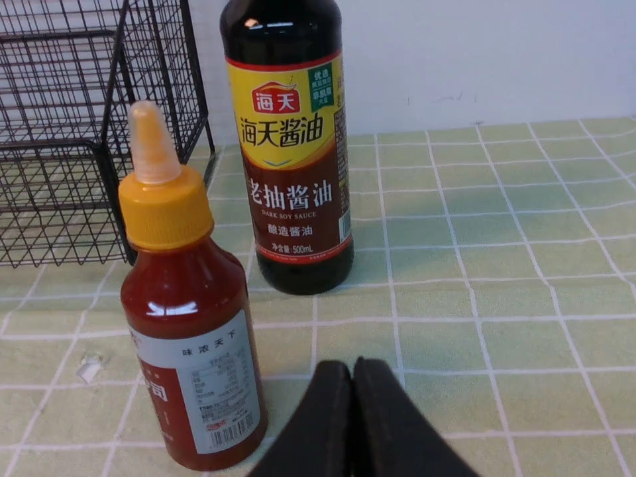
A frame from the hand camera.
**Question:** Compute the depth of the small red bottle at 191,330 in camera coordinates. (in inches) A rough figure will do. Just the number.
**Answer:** 9

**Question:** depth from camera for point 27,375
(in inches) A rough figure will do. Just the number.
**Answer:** 14

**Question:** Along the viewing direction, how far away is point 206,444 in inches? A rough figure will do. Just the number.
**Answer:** 11

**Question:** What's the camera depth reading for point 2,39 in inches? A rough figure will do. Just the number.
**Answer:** 21

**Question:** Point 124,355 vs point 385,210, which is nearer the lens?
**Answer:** point 124,355

